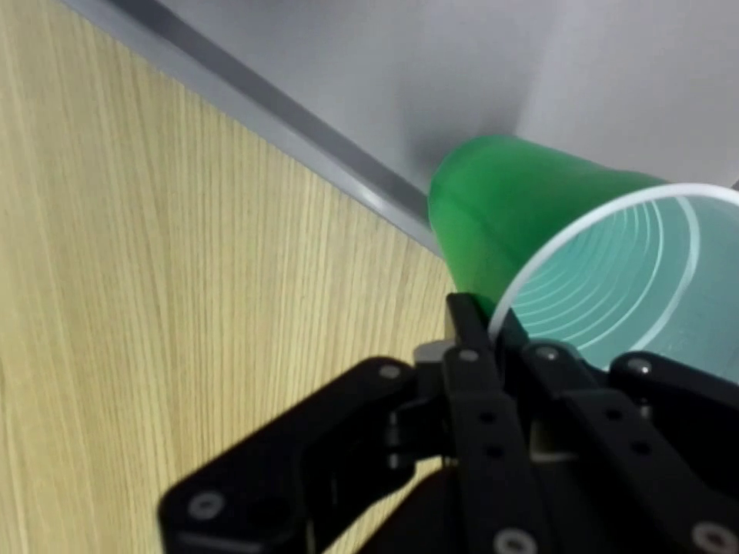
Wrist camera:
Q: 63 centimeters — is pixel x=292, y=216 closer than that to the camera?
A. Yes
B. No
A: A. Yes
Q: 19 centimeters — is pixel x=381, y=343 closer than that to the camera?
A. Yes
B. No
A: B. No
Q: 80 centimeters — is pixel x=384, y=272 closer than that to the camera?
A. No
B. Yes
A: B. Yes
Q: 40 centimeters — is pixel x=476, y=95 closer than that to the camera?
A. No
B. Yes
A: B. Yes
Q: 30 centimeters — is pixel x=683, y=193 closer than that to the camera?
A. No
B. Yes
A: B. Yes
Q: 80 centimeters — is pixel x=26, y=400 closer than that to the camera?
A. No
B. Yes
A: B. Yes
